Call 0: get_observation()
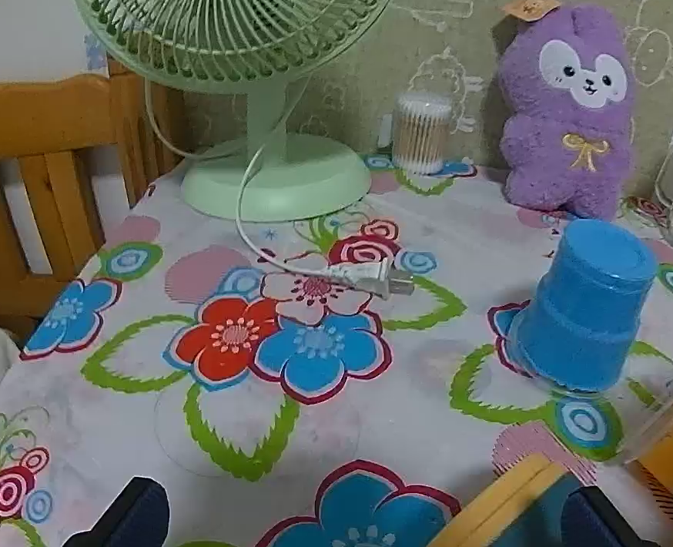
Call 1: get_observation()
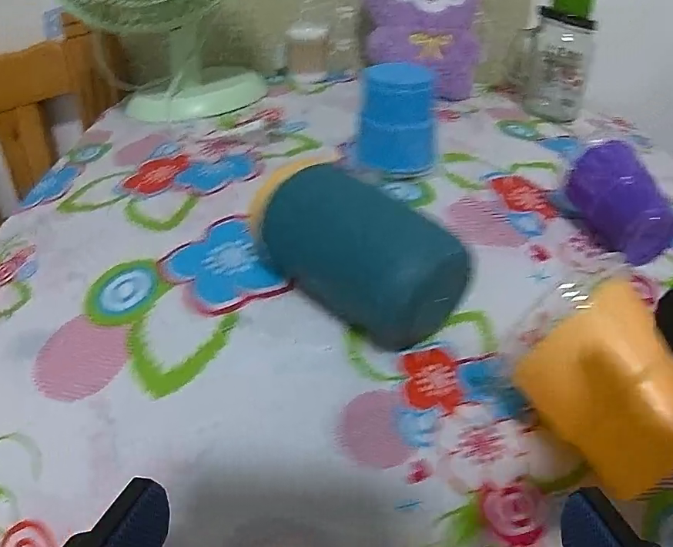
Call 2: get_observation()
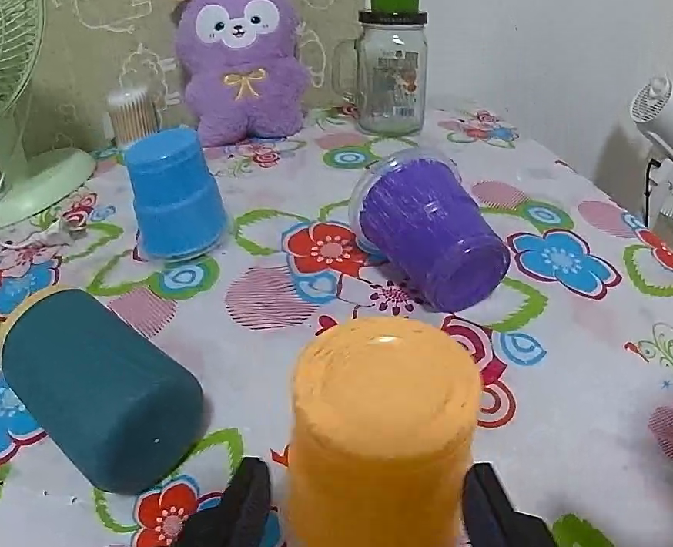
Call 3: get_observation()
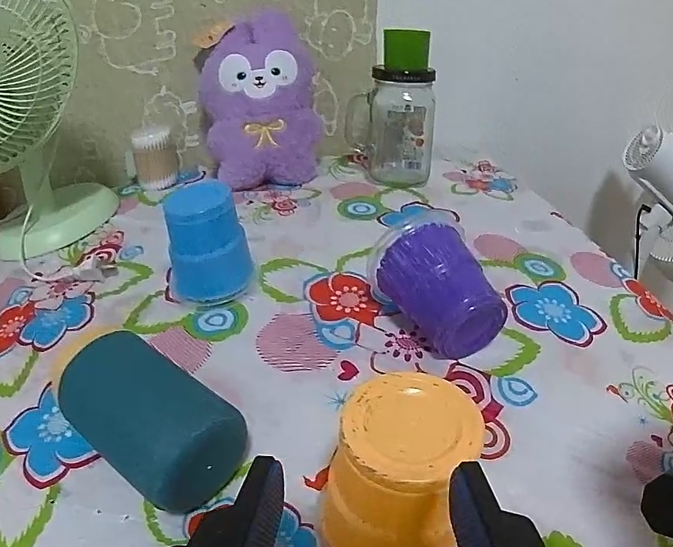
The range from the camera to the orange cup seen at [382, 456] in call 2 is 4 in.
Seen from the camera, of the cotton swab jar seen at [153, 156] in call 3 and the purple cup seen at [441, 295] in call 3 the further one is the cotton swab jar.
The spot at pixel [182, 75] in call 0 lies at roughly 11 in from the camera.
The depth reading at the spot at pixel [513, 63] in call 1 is 24 in.
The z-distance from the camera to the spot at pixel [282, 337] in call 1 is 9 in.
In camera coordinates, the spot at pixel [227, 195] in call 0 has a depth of 15 in.
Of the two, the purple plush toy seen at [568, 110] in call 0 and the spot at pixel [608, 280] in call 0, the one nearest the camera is the spot at pixel [608, 280] in call 0.
